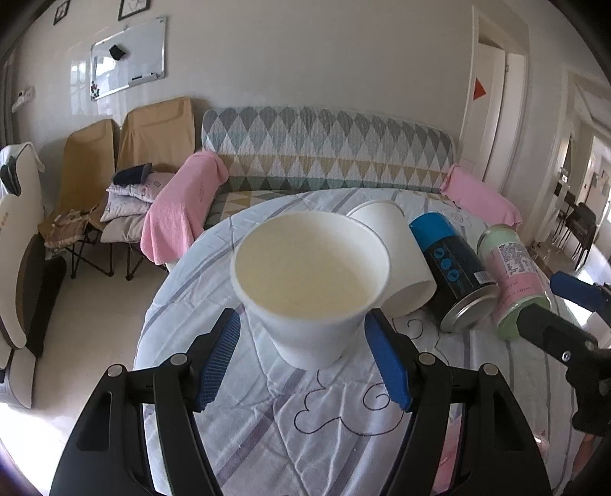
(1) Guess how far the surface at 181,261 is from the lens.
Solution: I'd say 232 mm.
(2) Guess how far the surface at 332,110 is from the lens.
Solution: I'd say 1169 mm.
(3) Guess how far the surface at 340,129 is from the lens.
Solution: I'd say 1145 mm.
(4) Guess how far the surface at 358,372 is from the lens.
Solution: I'd say 147 mm.
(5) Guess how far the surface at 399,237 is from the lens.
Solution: I'd say 181 mm.
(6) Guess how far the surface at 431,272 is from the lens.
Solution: I'd say 168 mm.
